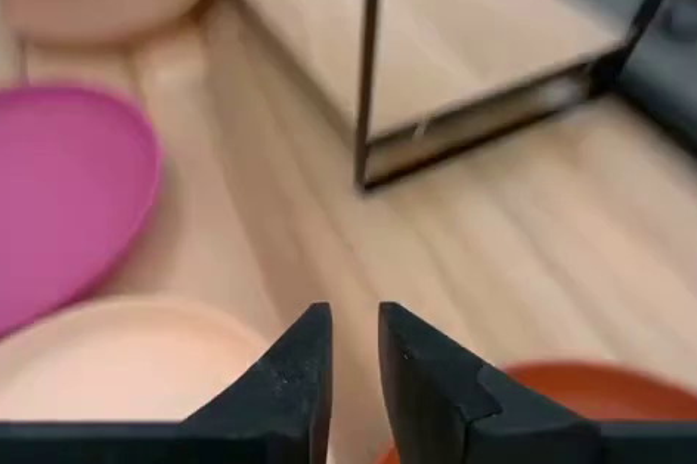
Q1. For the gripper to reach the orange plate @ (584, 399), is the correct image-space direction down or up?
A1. down

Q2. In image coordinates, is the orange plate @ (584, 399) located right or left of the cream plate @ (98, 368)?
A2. right

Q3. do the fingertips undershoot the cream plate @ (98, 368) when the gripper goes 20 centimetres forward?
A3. no

